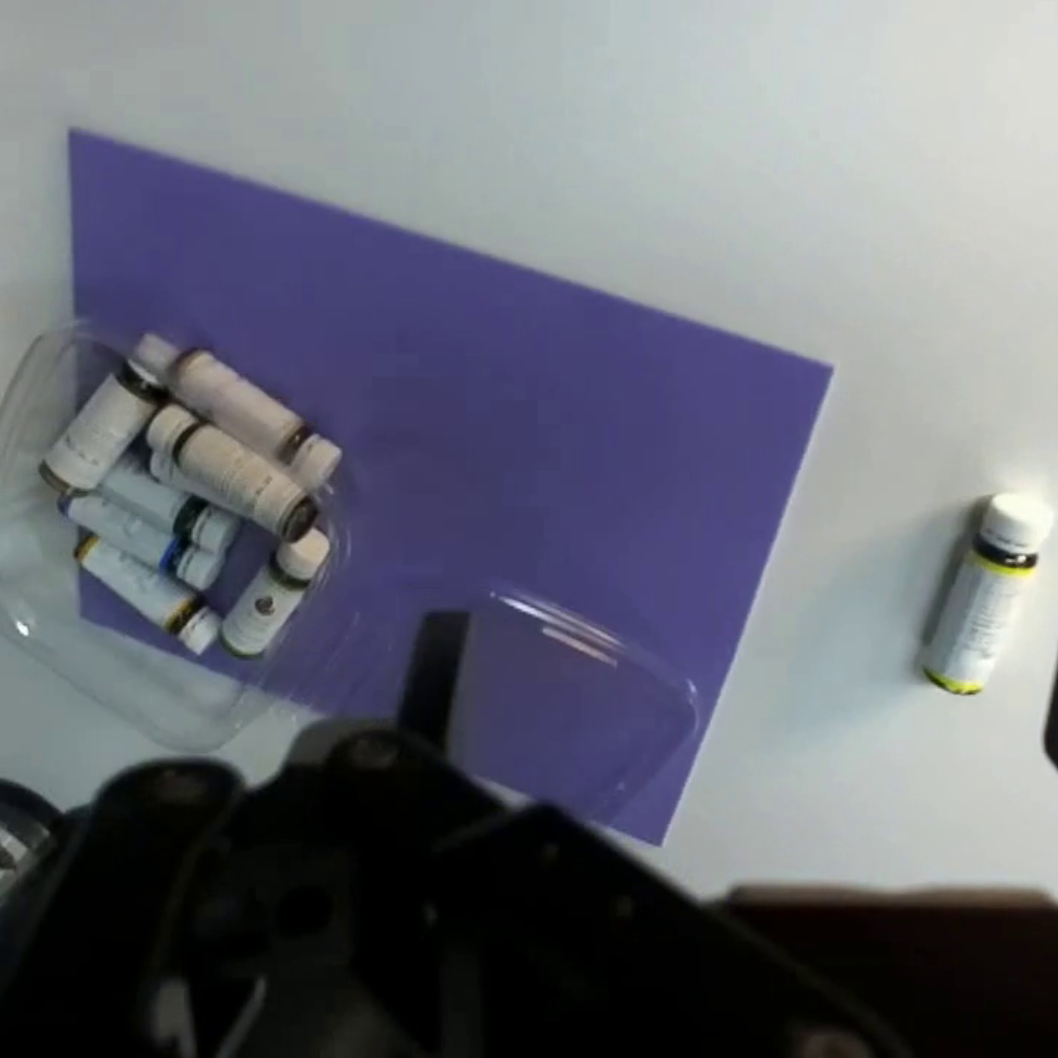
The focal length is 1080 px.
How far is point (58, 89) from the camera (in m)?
0.44
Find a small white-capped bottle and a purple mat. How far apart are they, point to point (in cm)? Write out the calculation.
Small white-capped bottle: at (977, 611), depth ≈ 40.2 cm
Purple mat: at (515, 381), depth ≈ 44.2 cm
Gap in the image plane ≈ 19.6 cm
Depth gap = 44.2 - 40.2 = 4.0 cm
Total distance = sqrt(gap in the image plane^2 + depth gap^2) = sqrt(19.6^2 + 4.0^2) = 20.0 cm
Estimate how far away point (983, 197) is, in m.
0.36
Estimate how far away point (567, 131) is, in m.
0.39
